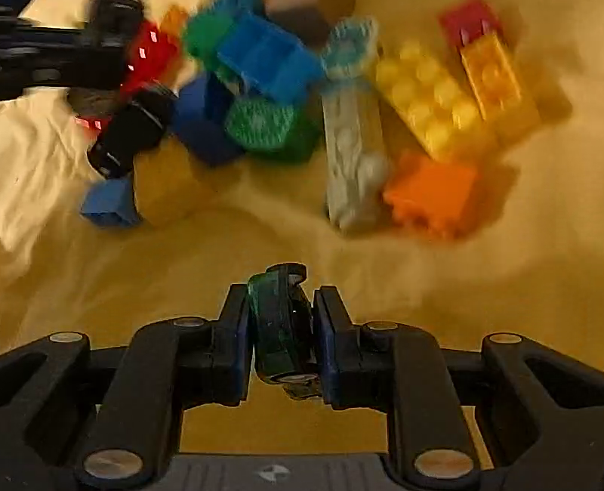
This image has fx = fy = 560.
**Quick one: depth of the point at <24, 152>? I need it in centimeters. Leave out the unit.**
34.7

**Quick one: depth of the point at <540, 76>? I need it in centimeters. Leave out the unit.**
18.7

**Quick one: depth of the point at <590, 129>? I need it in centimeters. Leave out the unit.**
17.1

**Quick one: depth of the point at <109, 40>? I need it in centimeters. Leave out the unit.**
19.5

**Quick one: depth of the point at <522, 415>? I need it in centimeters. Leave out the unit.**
7.0

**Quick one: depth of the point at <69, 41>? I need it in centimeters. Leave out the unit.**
19.4

